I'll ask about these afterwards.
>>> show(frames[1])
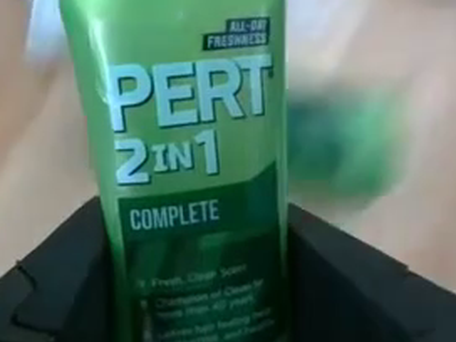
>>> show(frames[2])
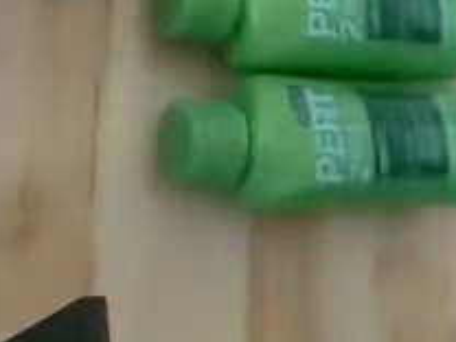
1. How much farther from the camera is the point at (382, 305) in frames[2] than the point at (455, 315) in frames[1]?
15.8 cm
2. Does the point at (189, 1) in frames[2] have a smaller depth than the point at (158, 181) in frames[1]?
no
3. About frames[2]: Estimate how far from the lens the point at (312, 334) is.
21.2 cm
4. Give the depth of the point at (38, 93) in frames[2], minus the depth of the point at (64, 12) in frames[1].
9.7 cm
